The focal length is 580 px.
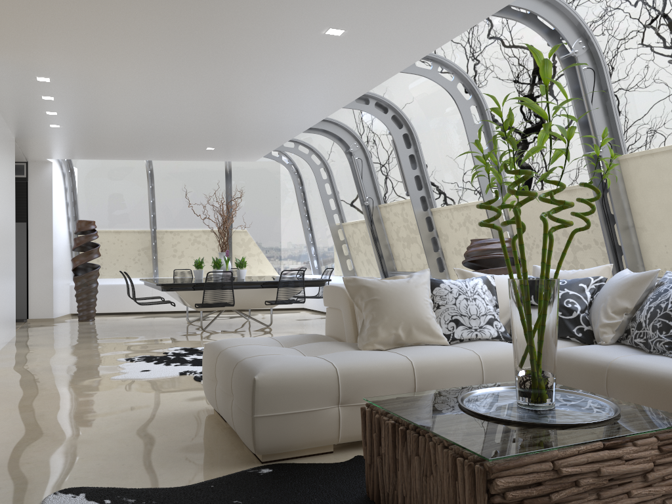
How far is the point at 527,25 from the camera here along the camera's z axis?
494 cm

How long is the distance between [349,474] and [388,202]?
6.77 meters

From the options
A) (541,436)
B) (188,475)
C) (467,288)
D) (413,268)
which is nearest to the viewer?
(541,436)

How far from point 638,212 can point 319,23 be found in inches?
126

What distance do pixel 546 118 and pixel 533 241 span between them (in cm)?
420

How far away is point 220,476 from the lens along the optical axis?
109 inches

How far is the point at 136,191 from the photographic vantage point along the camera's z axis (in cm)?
1183

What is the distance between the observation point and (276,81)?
6039 mm

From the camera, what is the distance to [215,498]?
2500 millimetres

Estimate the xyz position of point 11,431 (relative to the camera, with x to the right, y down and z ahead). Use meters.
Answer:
(-2.00, 1.11, 3.59)

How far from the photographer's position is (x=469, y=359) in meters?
3.39

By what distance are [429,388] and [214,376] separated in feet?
4.54

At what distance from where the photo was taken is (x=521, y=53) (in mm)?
5702

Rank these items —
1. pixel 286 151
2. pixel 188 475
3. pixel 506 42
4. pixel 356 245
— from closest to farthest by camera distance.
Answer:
1. pixel 188 475
2. pixel 506 42
3. pixel 356 245
4. pixel 286 151

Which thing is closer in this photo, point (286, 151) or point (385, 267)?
point (385, 267)

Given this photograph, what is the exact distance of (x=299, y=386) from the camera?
2.96 metres

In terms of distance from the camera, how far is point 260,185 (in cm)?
1218

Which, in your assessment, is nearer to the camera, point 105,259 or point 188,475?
point 188,475

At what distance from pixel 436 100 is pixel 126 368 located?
15.4ft

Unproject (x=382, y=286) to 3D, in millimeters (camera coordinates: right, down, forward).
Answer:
(303, 223, 3760)

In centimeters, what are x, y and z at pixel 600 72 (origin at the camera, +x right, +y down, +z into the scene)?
(232, -157, 510)

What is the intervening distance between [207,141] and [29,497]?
703 cm
